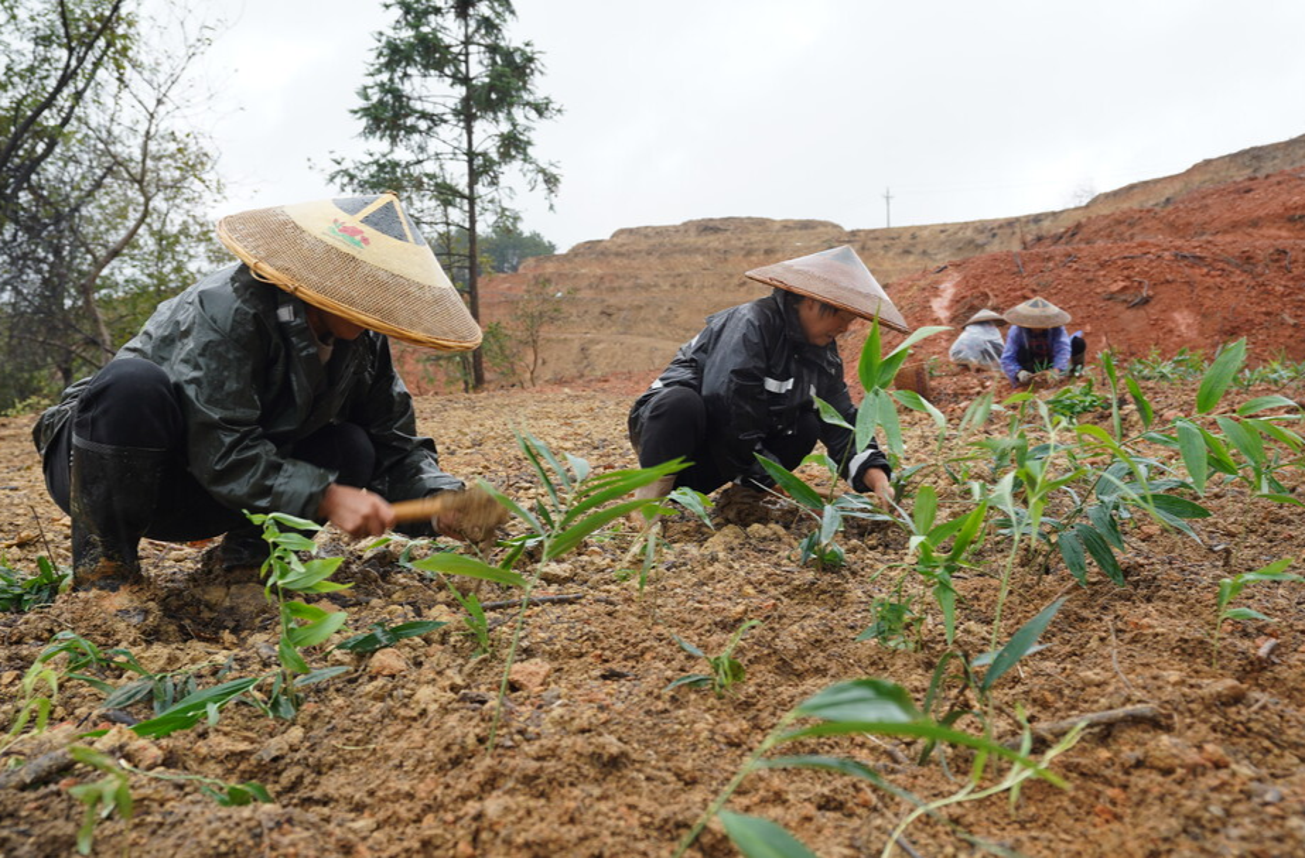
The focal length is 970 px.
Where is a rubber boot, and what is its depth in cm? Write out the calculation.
Position in the image: (110, 510)
Edges: (101, 588), (118, 447)
Apparent span = sqrt((118 - 101)**2 + (588 - 447)**2) = 142 px
Physical span ~ 25.8 cm
Distance = focal length * physical span / apparent span = 970 * 25.8 / 142 = 176.2 cm
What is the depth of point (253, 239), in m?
1.61
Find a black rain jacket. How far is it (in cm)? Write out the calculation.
Position in the image: (270, 396)
Edges: (126, 345), (461, 485)
Apparent span = sqrt((461 - 126)**2 + (485 - 345)**2) = 363 px
Physical span ~ 65.0 cm
Distance = focal length * physical span / apparent span = 970 * 65.0 / 363 = 173.7 cm
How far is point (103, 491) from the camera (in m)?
1.73
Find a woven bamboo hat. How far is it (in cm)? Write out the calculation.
Position in the image: (357, 266)
Edges: (229, 215), (478, 328)
Apparent span = sqrt((478 - 229)**2 + (328 - 215)**2) = 273 px
Physical span ~ 46.0 cm
Distance = focal length * physical span / apparent span = 970 * 46.0 / 273 = 163.4 cm
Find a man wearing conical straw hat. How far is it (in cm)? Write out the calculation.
Position in the image: (262, 393)
Edges: (75, 533), (436, 262)
Apparent span = sqrt((436 - 75)**2 + (533 - 262)**2) = 451 px
Physical span ~ 80.2 cm
Distance = focal length * physical span / apparent span = 970 * 80.2 / 451 = 172.5 cm
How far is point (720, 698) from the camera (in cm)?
132.0
